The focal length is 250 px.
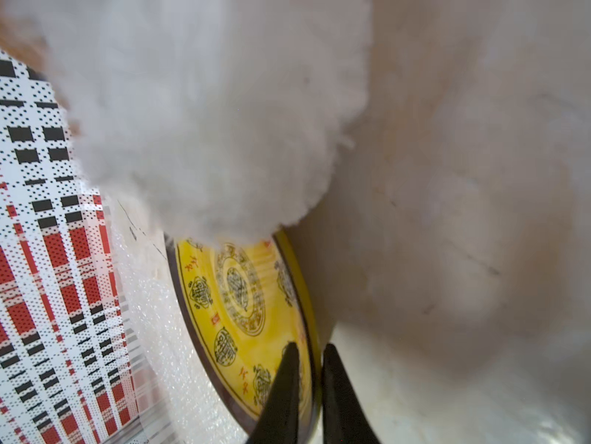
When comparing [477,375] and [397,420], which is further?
[397,420]

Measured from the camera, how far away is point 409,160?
72mm

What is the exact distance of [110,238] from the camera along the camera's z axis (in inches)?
15.27

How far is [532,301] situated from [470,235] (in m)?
0.020

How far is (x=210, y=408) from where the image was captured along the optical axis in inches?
9.24

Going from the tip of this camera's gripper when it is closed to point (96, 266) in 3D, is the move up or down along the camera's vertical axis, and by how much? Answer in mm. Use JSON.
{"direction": "down", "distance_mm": 33}

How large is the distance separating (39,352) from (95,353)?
0.107m

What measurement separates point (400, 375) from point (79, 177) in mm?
546

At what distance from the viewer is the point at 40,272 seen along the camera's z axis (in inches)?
17.68

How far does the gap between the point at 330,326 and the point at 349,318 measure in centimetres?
1.3

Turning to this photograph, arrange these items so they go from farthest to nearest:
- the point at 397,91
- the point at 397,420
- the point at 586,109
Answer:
the point at 397,420 > the point at 397,91 > the point at 586,109

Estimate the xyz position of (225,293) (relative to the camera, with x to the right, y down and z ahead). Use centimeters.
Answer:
(-4.3, 4.1, 15.5)

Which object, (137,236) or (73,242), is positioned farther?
(73,242)

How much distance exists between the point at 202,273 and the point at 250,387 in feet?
0.235

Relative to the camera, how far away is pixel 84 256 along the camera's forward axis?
19.27 inches

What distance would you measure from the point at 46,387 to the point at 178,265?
2.124ft

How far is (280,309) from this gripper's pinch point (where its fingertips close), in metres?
0.029

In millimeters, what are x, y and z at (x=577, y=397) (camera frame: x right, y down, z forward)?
(70, 40, 60)

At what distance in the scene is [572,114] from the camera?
49mm

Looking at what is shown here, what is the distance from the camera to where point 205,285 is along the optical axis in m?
0.167

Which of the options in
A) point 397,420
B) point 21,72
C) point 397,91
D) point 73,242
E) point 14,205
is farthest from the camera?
point 73,242

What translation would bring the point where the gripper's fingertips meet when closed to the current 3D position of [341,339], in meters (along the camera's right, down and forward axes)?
(0.017, -0.002, 0.013)

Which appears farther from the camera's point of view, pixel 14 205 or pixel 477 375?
pixel 14 205

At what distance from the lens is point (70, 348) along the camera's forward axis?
1.787 ft

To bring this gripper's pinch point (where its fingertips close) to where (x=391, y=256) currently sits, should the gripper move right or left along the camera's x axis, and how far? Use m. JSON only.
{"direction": "right", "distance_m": 0.030}

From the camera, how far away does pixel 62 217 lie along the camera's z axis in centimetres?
43.8

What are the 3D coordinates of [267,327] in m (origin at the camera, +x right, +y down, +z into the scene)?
(-0.015, 0.052, 0.133)
